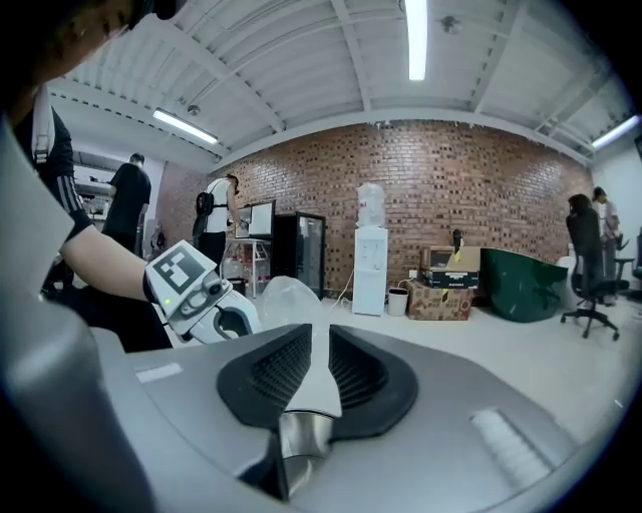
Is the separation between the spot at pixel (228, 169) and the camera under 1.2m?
No
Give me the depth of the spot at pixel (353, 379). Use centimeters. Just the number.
7.5
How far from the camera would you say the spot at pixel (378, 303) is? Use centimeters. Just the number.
132.6
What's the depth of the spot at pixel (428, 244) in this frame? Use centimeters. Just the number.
149.1
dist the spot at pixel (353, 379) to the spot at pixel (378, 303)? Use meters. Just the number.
1.411
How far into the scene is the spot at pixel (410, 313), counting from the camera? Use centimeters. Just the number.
121.6
